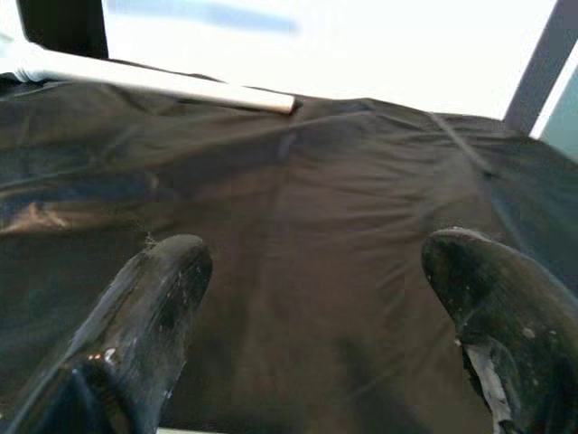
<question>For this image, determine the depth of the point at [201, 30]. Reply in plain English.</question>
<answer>About 23.3 inches.</answer>
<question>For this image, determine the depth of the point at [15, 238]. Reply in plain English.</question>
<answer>About 8.0 inches.</answer>
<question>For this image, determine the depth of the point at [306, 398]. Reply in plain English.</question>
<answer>About 5.5 inches.</answer>
